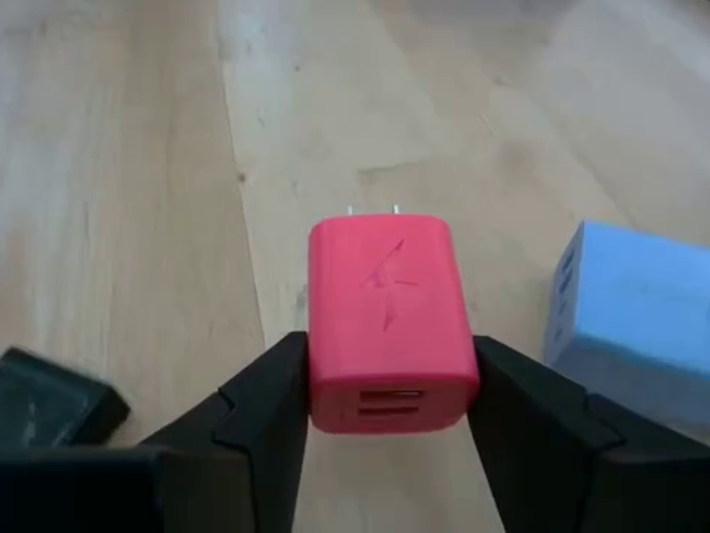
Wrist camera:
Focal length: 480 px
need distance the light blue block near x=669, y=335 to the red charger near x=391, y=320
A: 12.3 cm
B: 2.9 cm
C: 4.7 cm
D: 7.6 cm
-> D
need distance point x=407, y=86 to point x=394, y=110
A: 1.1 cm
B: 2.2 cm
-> B
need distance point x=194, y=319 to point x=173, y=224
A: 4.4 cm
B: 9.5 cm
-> A
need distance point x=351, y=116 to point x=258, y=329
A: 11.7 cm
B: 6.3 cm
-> A
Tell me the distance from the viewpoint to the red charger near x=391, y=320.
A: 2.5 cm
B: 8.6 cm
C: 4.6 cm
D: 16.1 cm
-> B
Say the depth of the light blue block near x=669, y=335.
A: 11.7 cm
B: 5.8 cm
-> A
